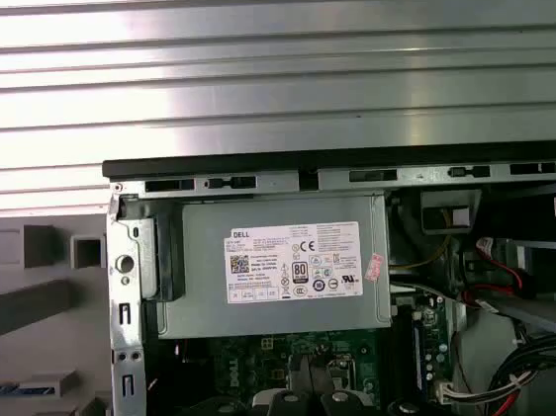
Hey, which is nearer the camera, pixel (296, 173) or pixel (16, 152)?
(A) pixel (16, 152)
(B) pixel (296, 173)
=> (B)
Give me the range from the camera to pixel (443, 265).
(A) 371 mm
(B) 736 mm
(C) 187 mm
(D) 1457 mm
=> (A)
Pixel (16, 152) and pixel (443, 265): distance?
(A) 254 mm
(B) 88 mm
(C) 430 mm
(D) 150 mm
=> (C)
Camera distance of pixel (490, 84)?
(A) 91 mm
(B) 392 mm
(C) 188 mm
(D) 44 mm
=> (B)
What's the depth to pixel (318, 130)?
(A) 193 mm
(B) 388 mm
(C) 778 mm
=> (B)
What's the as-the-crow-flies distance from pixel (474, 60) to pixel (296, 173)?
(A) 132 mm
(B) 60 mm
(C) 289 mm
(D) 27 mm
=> (C)
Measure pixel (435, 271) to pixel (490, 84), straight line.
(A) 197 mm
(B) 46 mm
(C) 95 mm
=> (A)
